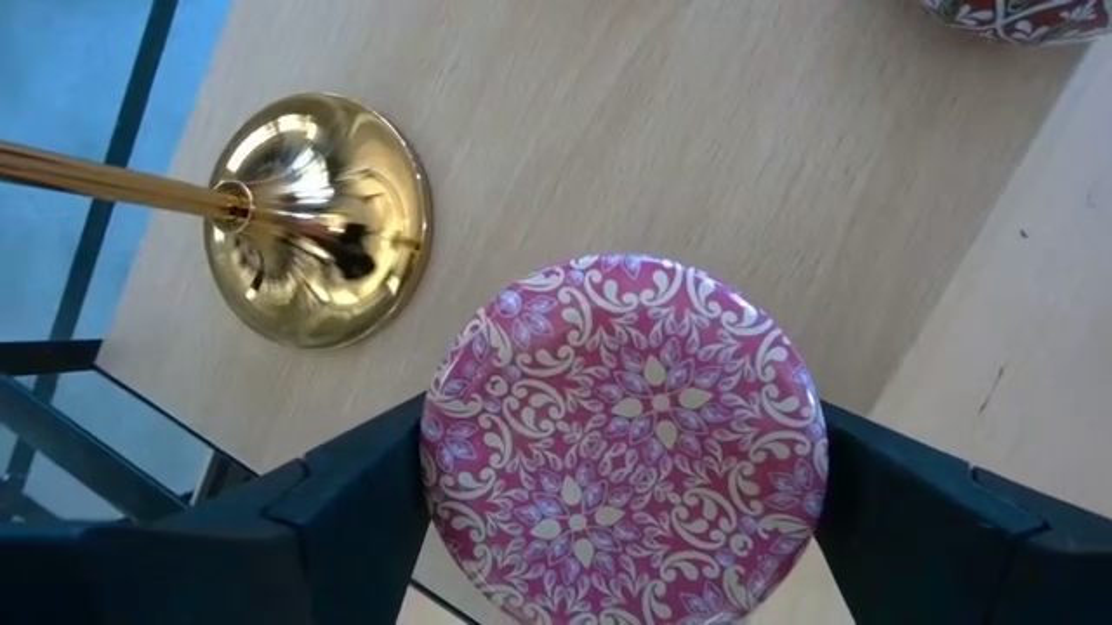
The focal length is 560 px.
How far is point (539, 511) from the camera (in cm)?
8.3
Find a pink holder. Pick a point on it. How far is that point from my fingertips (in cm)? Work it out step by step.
Where the fingertips would meet: at (613, 416), depth ≈ 11.0 cm
Pink holder: at (622, 427), depth ≈ 8.1 cm
Forward = object depth - fingertip depth = 8.1 - 11.0 = -2.9 cm
Right of the fingertips ≈ -0.1 cm
Down from the fingertips ≈ -0.3 cm
Total distance = sqrt(forward^2 + right^2 + down^2) = sqrt((-2.9)^2 + (-0.1)^2 + (-0.3)^2) = 2.9 cm
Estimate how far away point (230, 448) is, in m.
0.157
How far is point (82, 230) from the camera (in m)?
1.433
